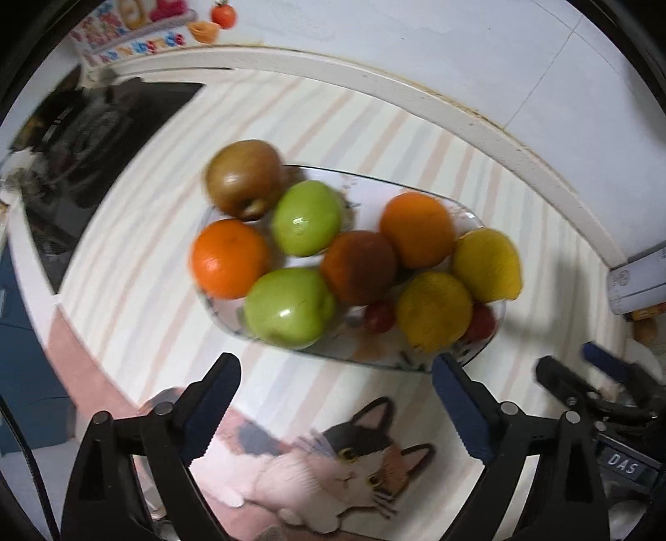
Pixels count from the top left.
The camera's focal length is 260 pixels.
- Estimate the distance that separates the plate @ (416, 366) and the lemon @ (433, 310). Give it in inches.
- 2.0 in.
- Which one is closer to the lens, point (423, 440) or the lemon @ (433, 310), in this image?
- The lemon @ (433, 310).
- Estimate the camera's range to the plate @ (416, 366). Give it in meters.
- 0.183 m.
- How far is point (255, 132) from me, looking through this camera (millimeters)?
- 261 mm.
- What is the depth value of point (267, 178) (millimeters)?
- 168 mm.
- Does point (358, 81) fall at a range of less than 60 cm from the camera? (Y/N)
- Y.
